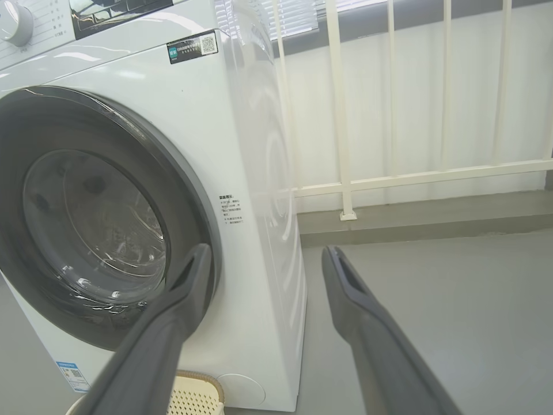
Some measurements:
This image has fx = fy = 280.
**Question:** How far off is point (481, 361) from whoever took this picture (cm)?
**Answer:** 64.3cm from the camera.

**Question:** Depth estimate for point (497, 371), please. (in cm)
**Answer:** Around 61.0cm.

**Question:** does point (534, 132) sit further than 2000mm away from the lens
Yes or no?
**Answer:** no

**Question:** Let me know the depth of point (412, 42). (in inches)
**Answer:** I'd estimate 46.0in.

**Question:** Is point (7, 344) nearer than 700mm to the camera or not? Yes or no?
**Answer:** no

